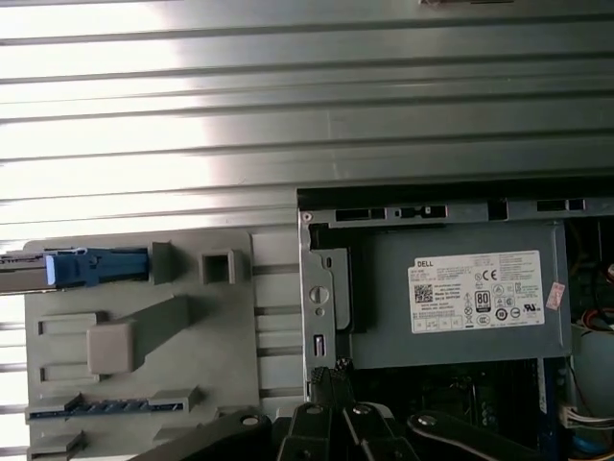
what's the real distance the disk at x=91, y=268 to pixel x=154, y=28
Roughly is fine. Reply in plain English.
They're about 10 inches apart.
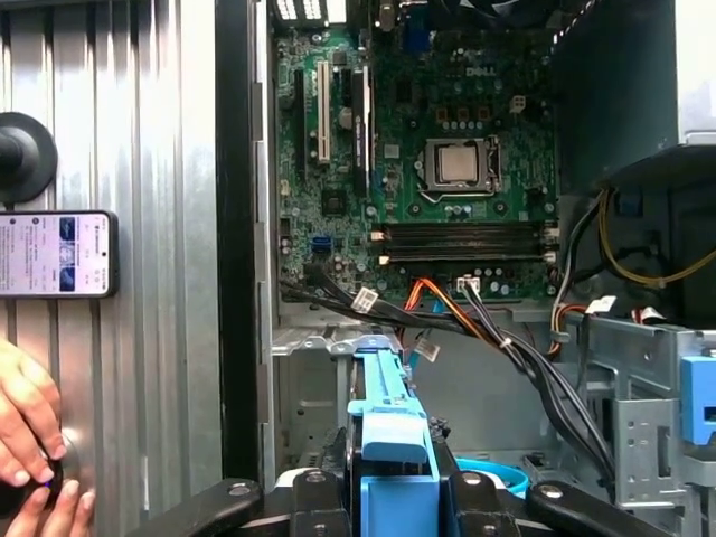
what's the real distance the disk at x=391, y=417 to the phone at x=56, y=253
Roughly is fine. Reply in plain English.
They're about 15 inches apart.
